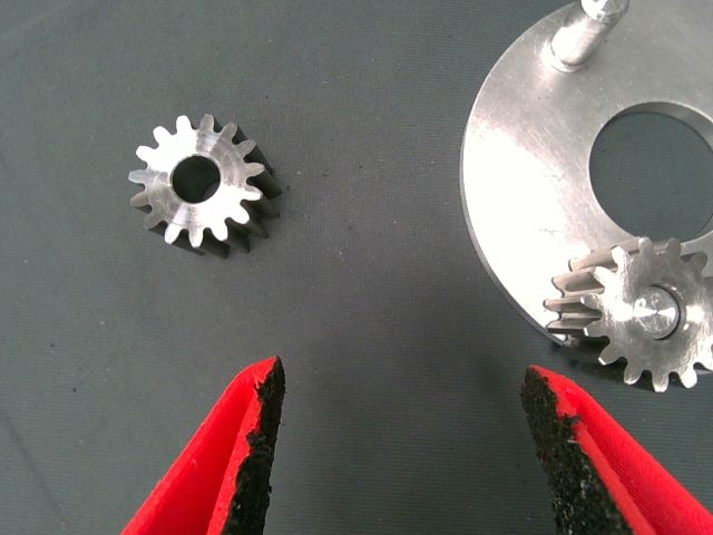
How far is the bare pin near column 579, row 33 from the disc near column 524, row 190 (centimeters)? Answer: about 5.1 cm
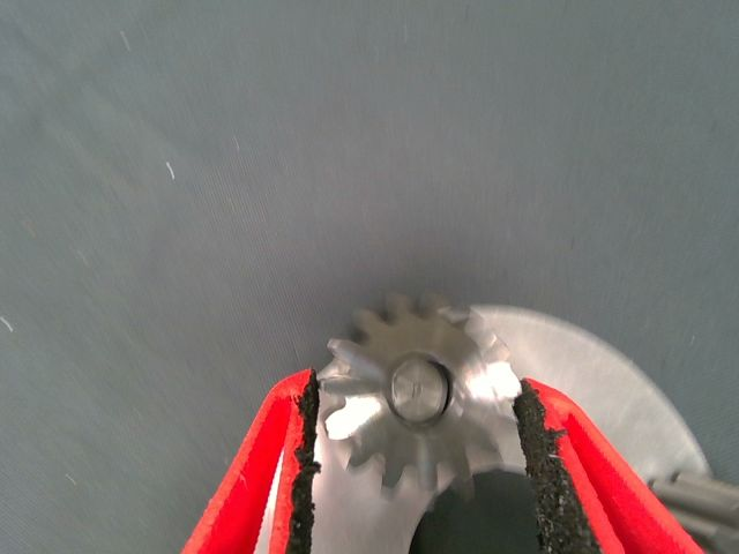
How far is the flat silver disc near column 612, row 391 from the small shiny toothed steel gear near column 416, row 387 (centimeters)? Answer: about 6.8 cm
